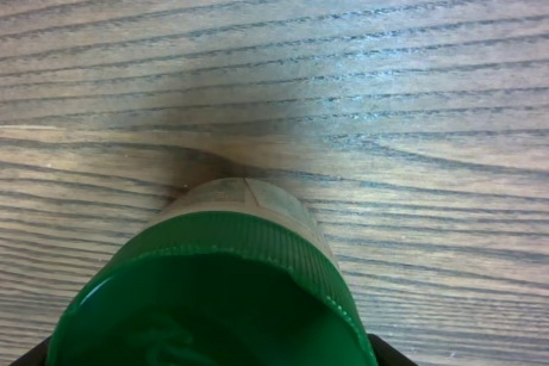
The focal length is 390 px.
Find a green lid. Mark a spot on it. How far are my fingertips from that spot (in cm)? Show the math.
Where the fingertips would meet: pixel (224, 354), depth: about 9.5 cm
Green lid: pixel (209, 337), depth: about 6.9 cm
Ahead = object depth - fingertip depth = 6.9 - 9.5 = -2.6 cm
Right of the fingertips: about -0.3 cm
Down from the fingertips: about -1.2 cm
Straight-line distance = sqrt(ahead^2 + right^2 + down^2) = sqrt((-2.6)^2 + (-0.3)^2 + (-1.2)^2) = 2.9 cm
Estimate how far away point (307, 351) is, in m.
0.068
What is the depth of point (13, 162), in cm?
15.6
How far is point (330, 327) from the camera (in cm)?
6.8
